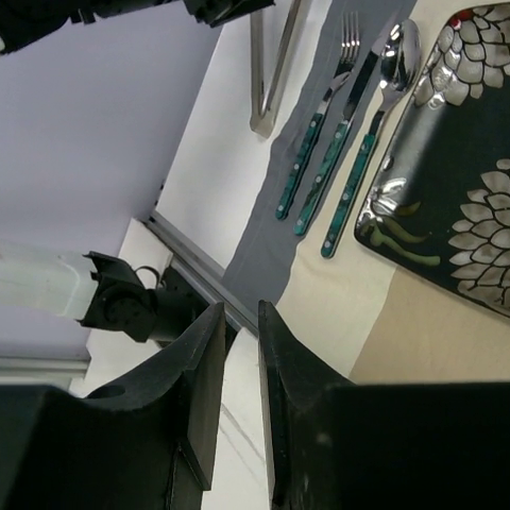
Query: Does the black floral plate @ (479,202) have to move farther from or closer to the camera to get to the fork @ (350,23)?
Result: Farther.
Query: Would a person carrying the fork @ (350,23) over to the black floral plate @ (479,202) have to move it toward the right or the left side of the photo?
Result: Right.
Query: To get to the fork @ (350,23), does the black floral plate @ (479,202) need to travel up or down in the frame?
Result: Up.
